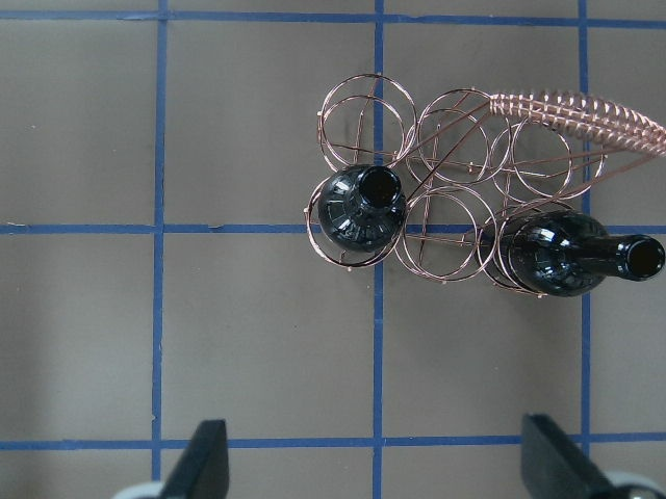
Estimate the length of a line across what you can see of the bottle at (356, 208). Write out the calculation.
Real size ≈ 6.9 cm
Opposite edges: (317, 208), (405, 208)
Size in pixels = 405 − 317 = 88 px
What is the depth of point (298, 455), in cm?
53.3
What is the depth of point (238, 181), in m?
0.534
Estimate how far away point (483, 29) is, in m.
0.546
